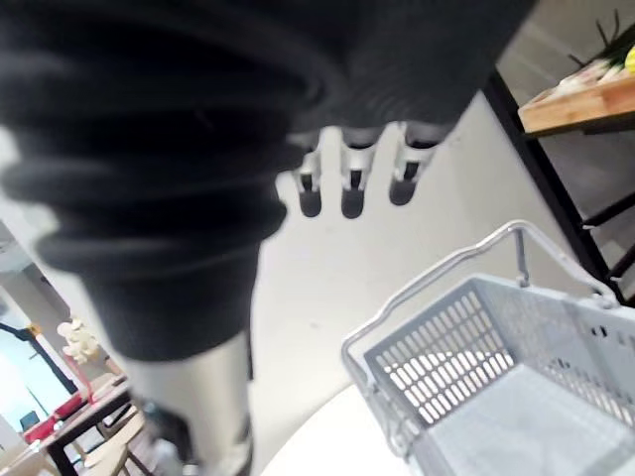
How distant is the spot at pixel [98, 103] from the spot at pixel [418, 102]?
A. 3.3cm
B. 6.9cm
B
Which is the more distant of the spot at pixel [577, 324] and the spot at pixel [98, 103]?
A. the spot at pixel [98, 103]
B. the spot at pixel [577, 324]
B
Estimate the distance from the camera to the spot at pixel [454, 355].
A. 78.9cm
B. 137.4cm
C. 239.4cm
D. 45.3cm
D
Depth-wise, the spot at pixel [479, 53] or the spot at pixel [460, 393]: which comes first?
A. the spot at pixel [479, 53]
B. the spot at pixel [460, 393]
A
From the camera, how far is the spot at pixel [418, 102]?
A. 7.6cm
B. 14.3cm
A
